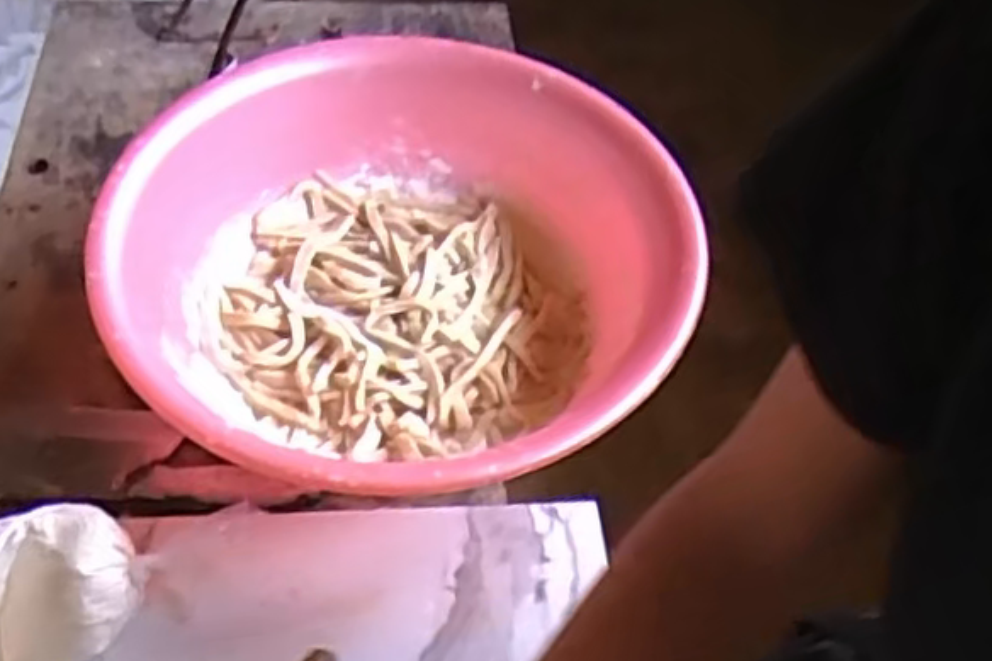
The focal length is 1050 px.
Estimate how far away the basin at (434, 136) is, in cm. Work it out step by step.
Endpoints: (84, 267), (710, 267)
True span ≈ 45.8 cm
Apparent span = 710 − 84 = 626 px
Depth = focal length × true span / apparent span = 1050 × 45.8 / 626 = 76.8 cm
